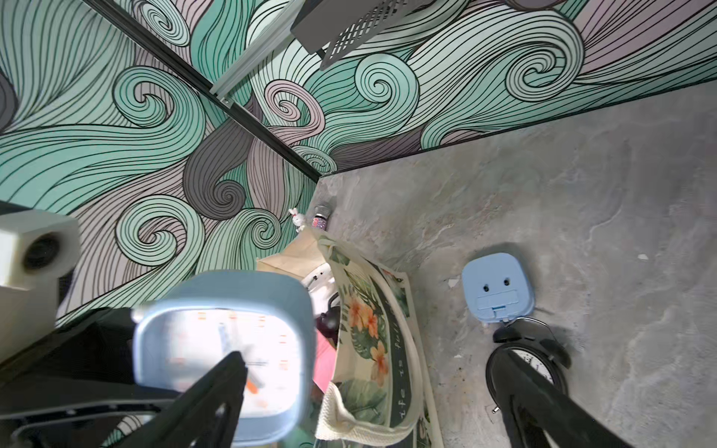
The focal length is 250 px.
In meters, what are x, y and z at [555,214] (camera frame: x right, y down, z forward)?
(0.309, -0.011, 0.407)

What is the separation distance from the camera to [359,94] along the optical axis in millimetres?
600

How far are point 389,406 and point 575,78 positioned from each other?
0.555 m

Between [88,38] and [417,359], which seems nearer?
[417,359]

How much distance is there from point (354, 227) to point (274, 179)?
0.360 metres

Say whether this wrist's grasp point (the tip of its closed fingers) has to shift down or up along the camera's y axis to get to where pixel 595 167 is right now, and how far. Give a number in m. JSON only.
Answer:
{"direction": "up", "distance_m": 0.133}

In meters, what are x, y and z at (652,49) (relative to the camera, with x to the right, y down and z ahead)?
(0.421, -0.235, 0.367)

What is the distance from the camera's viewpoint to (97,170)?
0.540 meters

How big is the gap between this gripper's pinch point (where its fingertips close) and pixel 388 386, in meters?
0.219

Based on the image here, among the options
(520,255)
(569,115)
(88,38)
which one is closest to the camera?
(520,255)

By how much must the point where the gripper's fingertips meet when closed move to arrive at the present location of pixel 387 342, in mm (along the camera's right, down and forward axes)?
(27, 87, 213)

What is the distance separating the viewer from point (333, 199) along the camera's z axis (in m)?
0.811

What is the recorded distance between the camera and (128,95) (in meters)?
0.573

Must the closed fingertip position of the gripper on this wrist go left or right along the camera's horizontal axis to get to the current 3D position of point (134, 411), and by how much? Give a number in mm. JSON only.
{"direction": "left", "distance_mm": 116}

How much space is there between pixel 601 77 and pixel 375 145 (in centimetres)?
47.5

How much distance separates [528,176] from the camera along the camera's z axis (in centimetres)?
46.2

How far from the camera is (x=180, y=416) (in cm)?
6.6

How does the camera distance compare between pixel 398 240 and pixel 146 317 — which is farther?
pixel 398 240

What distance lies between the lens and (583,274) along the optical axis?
1.156 ft

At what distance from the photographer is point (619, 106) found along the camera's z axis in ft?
1.394

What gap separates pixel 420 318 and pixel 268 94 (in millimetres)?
654

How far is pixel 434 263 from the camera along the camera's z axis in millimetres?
492

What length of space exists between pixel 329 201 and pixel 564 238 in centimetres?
61.0

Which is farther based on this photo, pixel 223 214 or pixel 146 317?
pixel 223 214

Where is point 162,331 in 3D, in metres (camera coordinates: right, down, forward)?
(-0.110, 0.055, 0.136)

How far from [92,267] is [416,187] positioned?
73.6cm

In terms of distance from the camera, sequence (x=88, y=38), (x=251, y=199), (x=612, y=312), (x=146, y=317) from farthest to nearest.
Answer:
1. (x=251, y=199)
2. (x=88, y=38)
3. (x=612, y=312)
4. (x=146, y=317)
